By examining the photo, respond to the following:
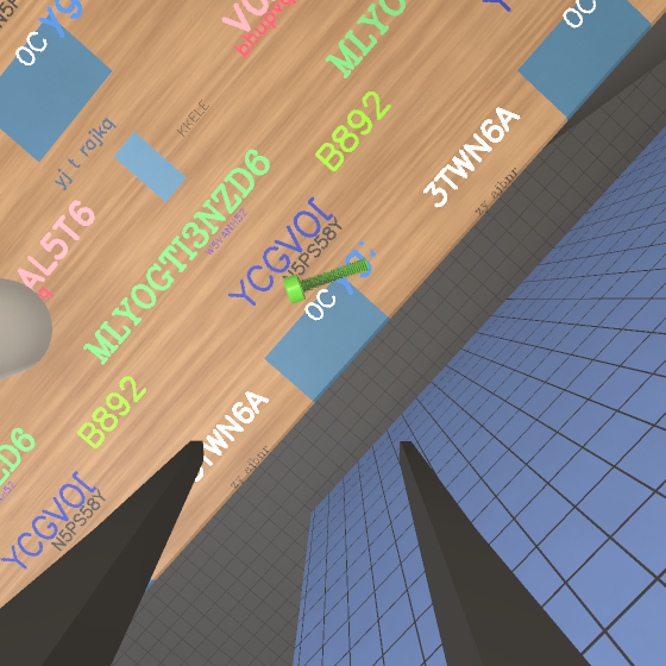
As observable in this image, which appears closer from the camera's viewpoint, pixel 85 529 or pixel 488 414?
pixel 85 529

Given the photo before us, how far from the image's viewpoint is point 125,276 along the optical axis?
9.79 inches

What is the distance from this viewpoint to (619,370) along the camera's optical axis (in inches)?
16.69

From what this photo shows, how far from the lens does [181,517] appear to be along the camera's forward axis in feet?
0.852

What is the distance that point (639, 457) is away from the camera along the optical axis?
0.331 metres

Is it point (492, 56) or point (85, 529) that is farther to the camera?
point (85, 529)

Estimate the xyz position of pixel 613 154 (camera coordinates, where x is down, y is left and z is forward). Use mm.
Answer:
(-348, -545, 839)

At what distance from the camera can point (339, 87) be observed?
0.786 feet

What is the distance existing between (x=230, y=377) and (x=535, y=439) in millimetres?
350

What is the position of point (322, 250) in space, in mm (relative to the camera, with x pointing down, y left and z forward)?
(-47, 6, 247)

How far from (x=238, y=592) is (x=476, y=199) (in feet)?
3.152

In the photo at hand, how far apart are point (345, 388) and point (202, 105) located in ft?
2.260

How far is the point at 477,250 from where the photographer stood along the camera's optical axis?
855 millimetres

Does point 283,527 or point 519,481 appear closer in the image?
point 519,481

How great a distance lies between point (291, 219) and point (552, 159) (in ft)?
2.609

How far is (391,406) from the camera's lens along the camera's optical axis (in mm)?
881

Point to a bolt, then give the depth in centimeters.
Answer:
(320, 280), 23.8 centimeters

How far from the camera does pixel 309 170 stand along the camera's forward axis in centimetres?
24.3
